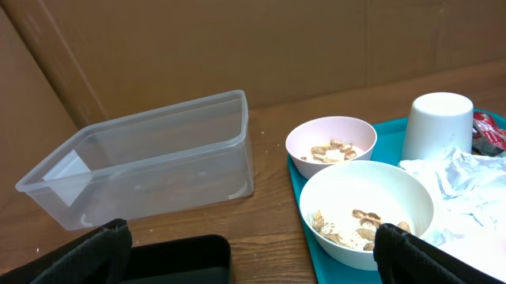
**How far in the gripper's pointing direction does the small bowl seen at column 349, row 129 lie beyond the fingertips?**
0.286 meters

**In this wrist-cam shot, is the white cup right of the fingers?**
Yes

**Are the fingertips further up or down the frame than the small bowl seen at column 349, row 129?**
Down

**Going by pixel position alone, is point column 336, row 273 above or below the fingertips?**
Below

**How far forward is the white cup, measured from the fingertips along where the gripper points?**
0.189 meters

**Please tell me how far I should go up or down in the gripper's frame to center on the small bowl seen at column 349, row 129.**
Down 0.080 meters

